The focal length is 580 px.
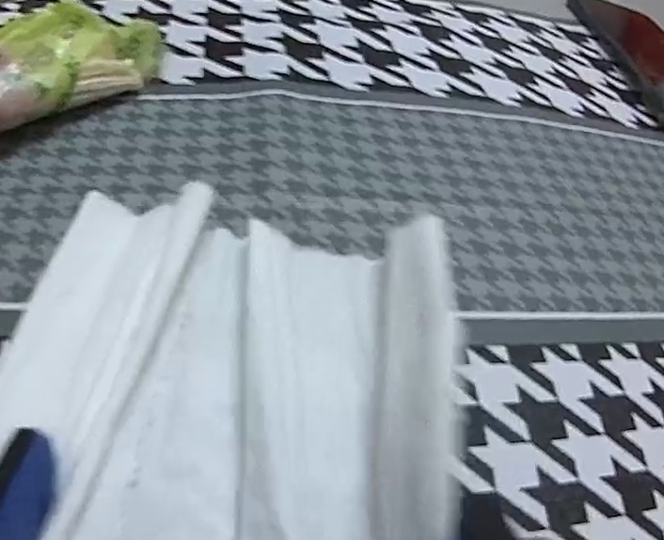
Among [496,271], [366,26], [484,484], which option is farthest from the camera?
[366,26]

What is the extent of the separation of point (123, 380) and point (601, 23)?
0.350m

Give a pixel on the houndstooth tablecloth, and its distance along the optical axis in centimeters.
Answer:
(643, 403), 14.8 centimeters

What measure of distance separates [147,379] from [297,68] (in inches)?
6.25

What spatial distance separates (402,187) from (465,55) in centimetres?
12.0

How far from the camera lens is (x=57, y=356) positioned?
0.126 metres

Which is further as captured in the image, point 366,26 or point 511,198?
point 366,26

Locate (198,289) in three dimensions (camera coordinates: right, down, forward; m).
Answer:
(-0.034, 0.005, 0.147)

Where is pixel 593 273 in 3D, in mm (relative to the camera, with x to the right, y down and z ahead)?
(89, 0, 180)

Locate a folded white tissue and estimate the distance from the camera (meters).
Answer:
[248, 403], 0.127 meters

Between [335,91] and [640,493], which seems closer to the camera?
[640,493]

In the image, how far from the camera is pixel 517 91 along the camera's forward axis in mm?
254

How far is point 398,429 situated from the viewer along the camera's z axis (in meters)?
0.124

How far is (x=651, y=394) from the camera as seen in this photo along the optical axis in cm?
15.1

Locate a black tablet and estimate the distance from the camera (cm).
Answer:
(662, 73), 28.5 cm

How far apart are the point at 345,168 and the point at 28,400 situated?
0.407ft

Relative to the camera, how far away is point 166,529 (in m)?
0.107

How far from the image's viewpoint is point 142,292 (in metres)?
0.139

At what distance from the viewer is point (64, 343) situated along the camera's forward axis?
129 mm

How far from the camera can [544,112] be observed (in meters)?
0.245
